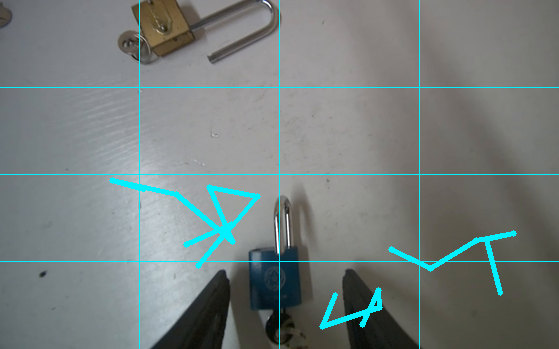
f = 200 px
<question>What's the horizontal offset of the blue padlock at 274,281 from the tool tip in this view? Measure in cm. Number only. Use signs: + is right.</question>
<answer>-0.5</answer>
